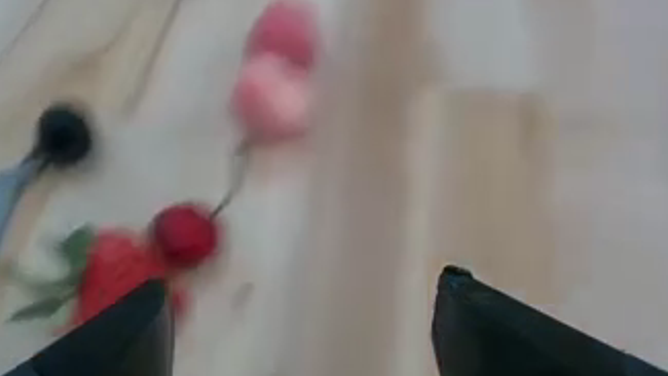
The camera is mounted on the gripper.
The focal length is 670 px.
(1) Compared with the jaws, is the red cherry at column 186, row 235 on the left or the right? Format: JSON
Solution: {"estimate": "left"}
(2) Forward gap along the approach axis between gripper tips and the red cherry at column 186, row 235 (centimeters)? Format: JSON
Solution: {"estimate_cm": 10}
